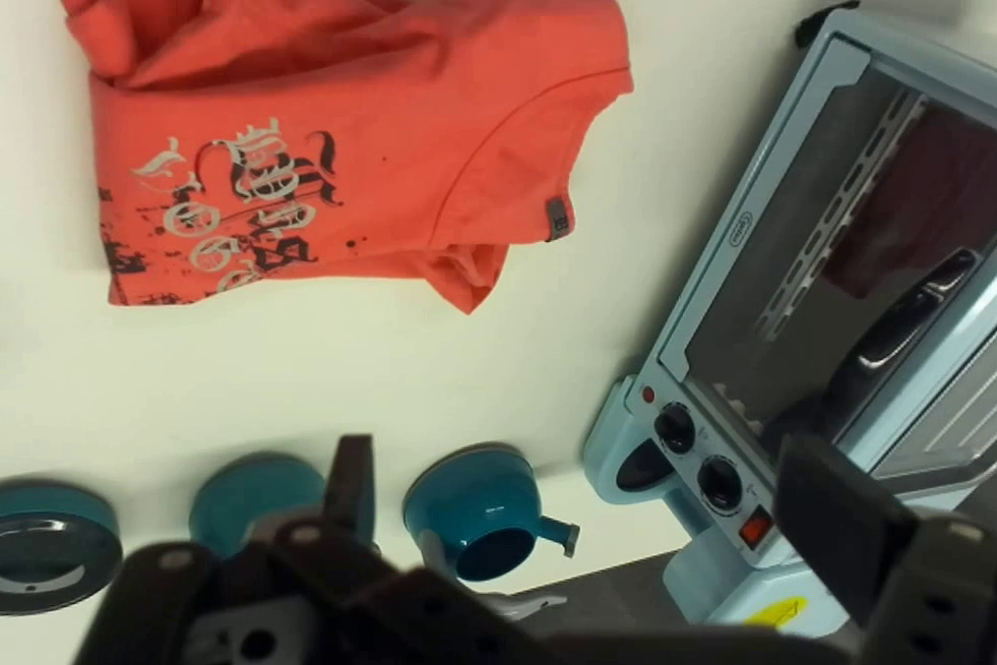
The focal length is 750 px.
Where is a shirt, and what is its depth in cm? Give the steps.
Location: (383, 153)
Opposite edges: (94, 156), (576, 156)
Span in the image = 576 - 94 = 482 px
Actual span ≈ 25.4 cm
Distance = focal length * actual span / span in the image = 750 * 25.4 / 482 = 39.5 cm
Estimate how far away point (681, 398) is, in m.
0.56
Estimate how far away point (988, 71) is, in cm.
36.9
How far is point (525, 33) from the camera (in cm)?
35.2
